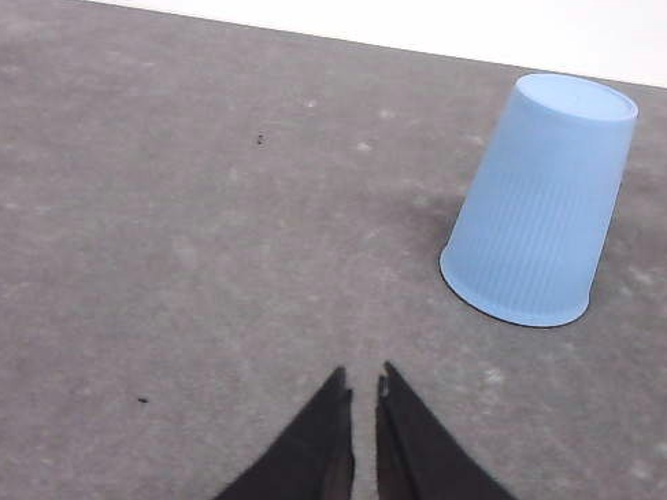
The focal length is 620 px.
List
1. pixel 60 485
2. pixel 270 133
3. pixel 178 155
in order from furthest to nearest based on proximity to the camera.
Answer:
pixel 270 133, pixel 178 155, pixel 60 485

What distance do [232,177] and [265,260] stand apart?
94 mm

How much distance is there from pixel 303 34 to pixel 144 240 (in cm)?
42.1

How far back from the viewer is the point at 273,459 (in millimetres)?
90

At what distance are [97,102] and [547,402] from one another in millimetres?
384

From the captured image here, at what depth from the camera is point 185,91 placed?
0.52 m

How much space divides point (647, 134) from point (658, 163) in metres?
0.06

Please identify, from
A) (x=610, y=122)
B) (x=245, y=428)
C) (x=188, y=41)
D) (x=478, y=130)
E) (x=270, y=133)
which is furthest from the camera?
(x=188, y=41)

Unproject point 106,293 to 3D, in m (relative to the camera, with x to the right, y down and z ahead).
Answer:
(-0.107, 0.021, 0.302)

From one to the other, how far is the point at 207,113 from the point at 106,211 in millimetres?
157

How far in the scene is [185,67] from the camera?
0.56 meters

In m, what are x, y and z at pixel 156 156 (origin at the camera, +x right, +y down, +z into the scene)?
(-0.117, -0.062, 0.419)

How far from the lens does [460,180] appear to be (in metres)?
0.45

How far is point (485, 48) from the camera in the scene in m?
0.69

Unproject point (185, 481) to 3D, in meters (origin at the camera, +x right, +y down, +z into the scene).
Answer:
(-0.052, 0.082, 0.225)

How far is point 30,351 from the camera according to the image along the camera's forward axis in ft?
0.88

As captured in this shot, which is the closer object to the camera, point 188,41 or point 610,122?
point 610,122

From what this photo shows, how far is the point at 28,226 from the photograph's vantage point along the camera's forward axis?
338mm

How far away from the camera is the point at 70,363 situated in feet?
0.87

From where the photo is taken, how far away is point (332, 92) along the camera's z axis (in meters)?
0.56

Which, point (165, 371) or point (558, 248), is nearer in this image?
point (165, 371)

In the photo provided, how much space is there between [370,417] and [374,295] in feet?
0.27
